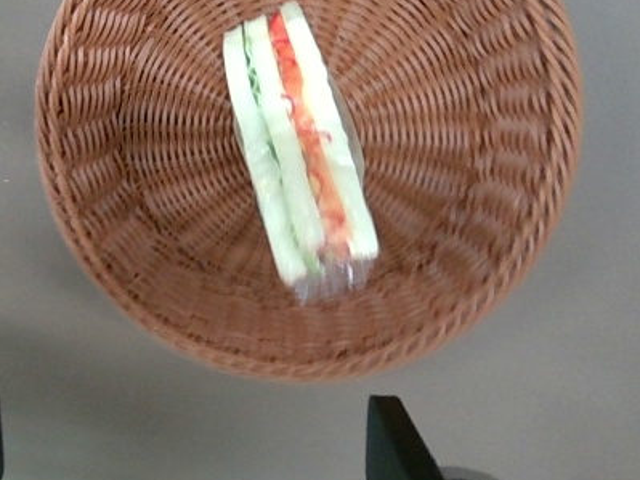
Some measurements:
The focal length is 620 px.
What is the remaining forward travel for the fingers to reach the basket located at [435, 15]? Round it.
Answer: 21 cm
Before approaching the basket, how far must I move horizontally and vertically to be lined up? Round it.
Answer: right: 13 cm; up: 13 cm
